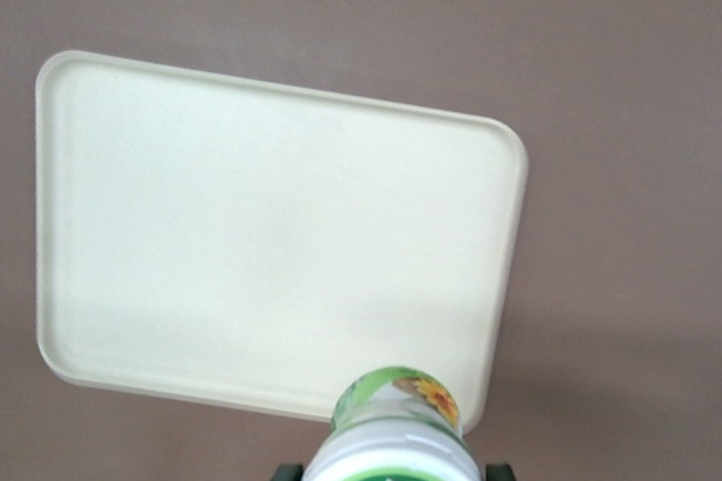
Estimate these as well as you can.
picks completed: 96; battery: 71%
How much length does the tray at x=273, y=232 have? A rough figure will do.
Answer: Around 39 centimetres.
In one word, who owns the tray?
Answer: Unknown
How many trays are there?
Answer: Just one.
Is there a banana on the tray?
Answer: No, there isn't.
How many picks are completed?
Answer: 96 picks have been completed.
